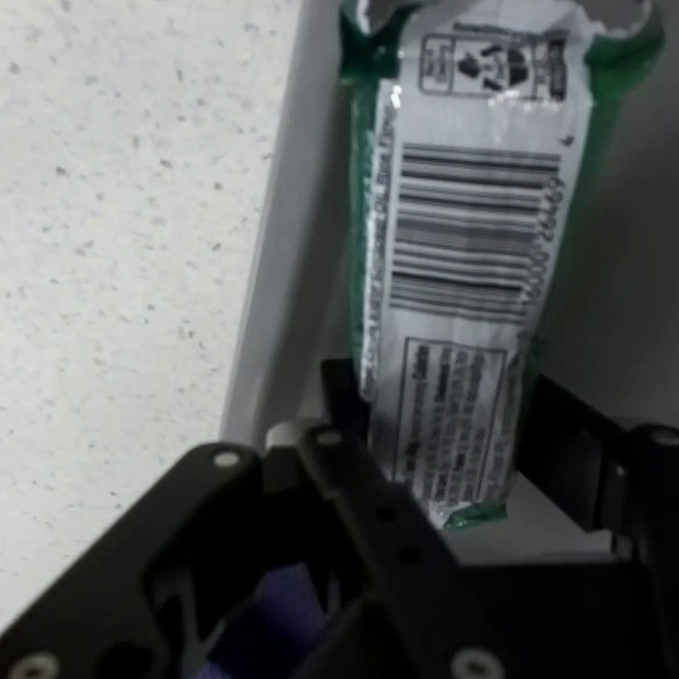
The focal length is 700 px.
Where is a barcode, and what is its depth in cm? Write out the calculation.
Position in the image: (469, 205)
Opposite edges: (465, 318), (481, 150)
Span in the image = √((481 − 465)² + (318 − 150)²) = 169 px
Actual span ≈ 3.1 cm
Distance from the camera = focal length × actual span / span in the image = 700 × 3.1 / 169 = 12.8 cm
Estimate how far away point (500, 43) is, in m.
0.11
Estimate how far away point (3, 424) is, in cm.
23.8
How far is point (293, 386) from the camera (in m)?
0.20
